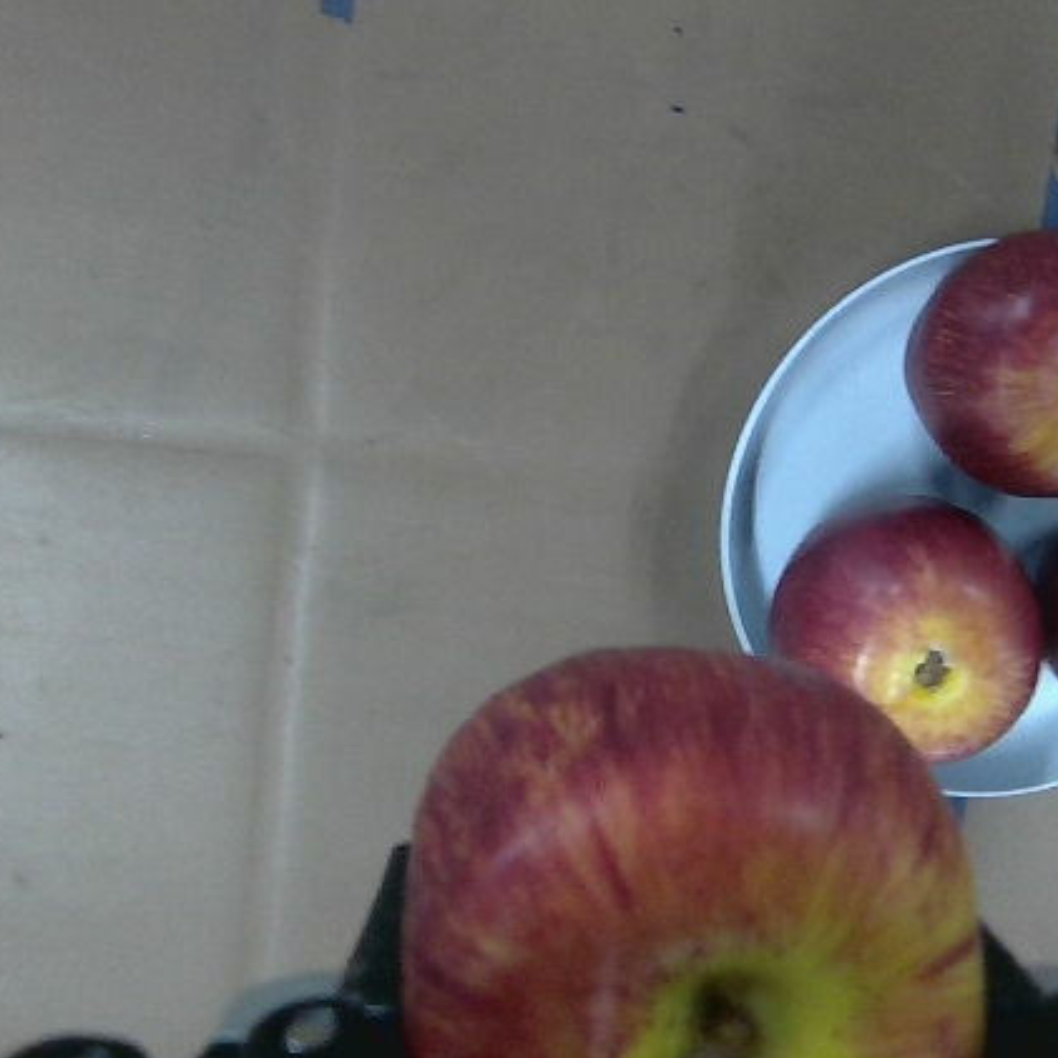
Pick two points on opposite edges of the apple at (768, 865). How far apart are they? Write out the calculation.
Actual size ≈ 5.9 cm
Endpoints: (410, 865), (968, 865)
Apparent size = 968 - 410 = 558 px
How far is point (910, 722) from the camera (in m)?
0.330
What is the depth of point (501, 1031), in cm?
11.1
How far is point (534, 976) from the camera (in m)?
0.111
